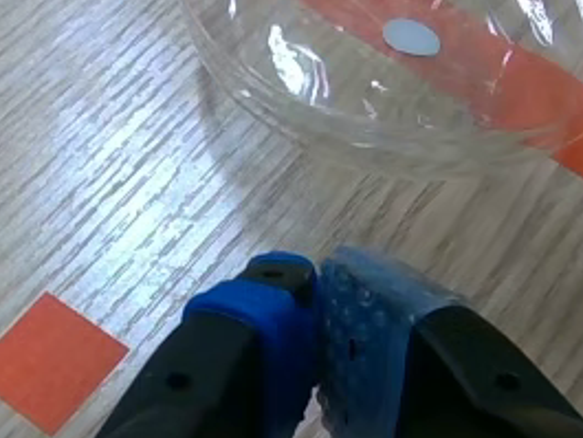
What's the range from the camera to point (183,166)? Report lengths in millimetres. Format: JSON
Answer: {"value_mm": 168}
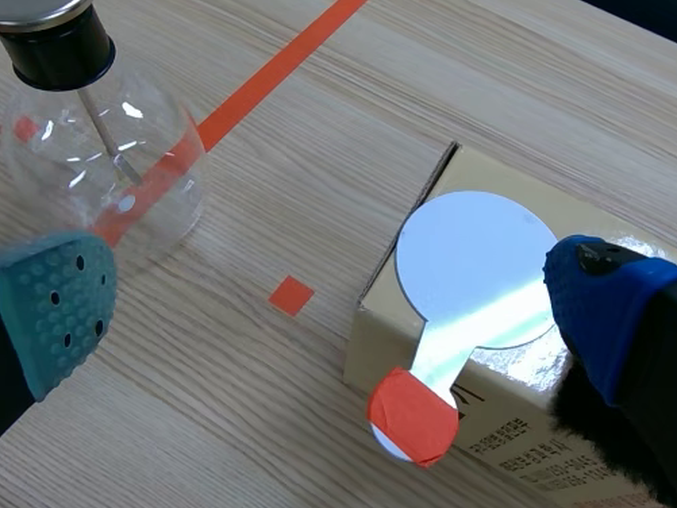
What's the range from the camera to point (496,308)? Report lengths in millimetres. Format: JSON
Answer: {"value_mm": 197}
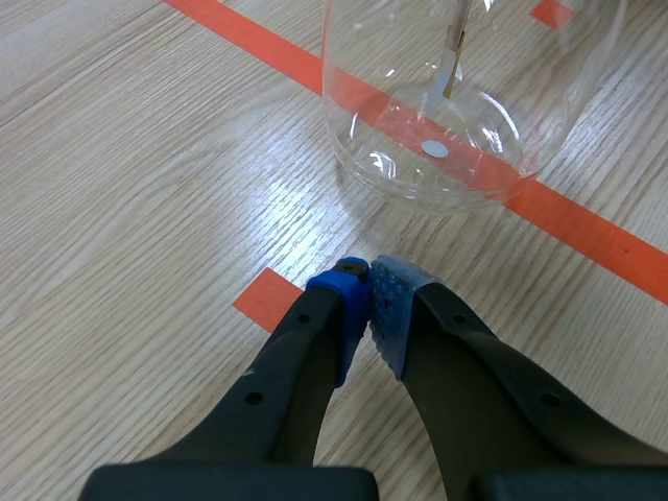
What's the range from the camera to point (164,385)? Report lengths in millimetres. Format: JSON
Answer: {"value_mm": 143}
